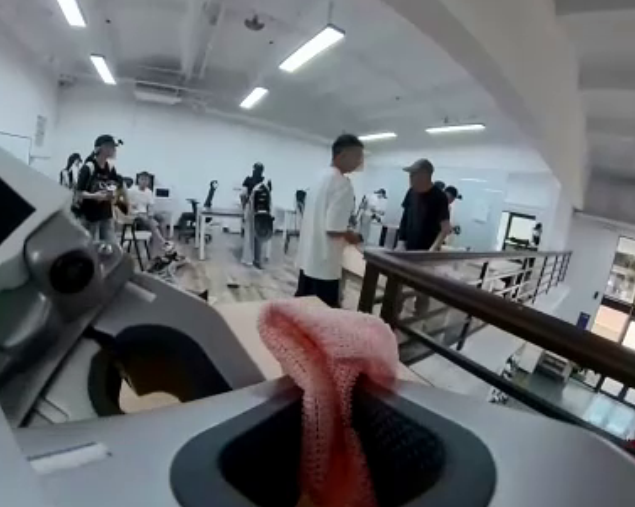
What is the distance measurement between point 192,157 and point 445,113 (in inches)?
231.25

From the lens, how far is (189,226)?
5336 mm

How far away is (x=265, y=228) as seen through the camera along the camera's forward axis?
13.331 feet

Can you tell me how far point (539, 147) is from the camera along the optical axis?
209.0 centimetres

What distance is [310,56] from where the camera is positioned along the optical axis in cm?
257.9

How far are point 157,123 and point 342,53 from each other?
4.282 metres

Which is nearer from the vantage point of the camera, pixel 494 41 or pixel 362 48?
pixel 494 41

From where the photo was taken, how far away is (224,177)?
593.1cm

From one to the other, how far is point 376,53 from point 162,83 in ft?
14.382

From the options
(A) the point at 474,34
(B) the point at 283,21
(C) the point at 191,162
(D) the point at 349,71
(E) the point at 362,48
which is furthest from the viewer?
(C) the point at 191,162

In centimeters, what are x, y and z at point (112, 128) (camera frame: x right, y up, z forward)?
(-458.3, 269.1, 449.8)

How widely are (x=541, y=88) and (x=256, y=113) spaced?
18.684 feet

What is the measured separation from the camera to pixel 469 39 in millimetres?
966

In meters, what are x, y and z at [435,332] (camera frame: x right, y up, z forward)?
(0.894, -0.614, 1.791)

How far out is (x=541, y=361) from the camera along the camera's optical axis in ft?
17.549

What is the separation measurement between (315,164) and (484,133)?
14.171 ft

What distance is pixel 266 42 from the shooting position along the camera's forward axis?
138.01 inches

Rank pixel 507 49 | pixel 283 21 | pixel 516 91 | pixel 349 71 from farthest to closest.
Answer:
pixel 349 71 > pixel 283 21 > pixel 516 91 > pixel 507 49

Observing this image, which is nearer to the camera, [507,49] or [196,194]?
[507,49]

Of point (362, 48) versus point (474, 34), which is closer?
point (474, 34)

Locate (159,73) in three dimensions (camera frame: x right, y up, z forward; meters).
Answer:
(-3.484, 3.829, 4.361)

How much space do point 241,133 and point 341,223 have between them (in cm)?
549.5

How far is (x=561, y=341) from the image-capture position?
47.5cm
